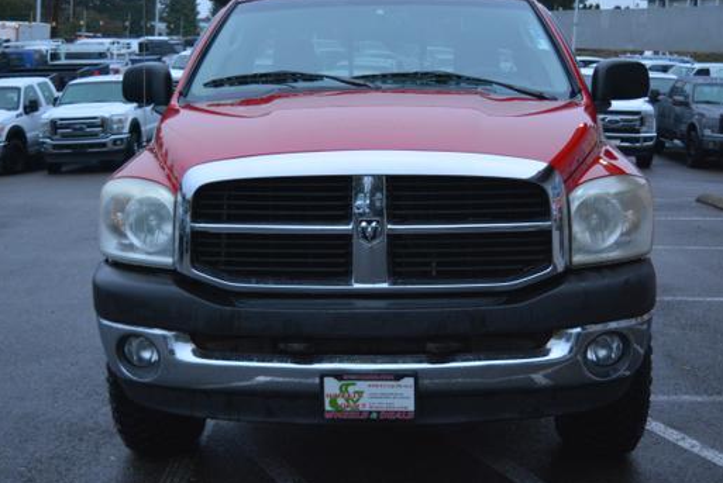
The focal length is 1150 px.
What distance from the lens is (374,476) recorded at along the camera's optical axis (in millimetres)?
4929

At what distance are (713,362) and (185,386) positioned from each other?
4.07 m

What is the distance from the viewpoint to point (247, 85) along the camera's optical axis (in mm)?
5358

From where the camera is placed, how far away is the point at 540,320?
4005mm

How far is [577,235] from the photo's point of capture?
4127 millimetres

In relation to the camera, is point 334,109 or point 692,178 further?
point 692,178

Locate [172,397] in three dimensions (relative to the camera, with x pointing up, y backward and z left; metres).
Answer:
(-0.58, -4.22, 0.69)

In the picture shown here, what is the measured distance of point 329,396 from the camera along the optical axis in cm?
403

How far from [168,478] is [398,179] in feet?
5.86

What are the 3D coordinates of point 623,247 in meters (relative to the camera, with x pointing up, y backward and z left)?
(-0.02, -4.22, -0.97)

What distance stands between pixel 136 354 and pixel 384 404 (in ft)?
3.13

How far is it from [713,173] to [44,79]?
1371cm

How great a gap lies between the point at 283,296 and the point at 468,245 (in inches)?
27.0

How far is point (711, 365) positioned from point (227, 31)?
354 centimetres

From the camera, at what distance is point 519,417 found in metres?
4.12

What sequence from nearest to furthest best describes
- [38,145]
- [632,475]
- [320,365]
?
1. [320,365]
2. [632,475]
3. [38,145]

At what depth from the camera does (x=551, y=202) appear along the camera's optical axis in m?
4.07

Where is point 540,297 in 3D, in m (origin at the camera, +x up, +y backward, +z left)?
(-0.20, -4.02, -0.63)

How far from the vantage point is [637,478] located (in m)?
4.90

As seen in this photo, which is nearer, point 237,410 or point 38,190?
point 237,410

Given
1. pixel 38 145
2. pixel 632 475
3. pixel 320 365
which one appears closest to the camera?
pixel 320 365

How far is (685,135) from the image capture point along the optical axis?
2272 cm

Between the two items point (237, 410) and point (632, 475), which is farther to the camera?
point (632, 475)
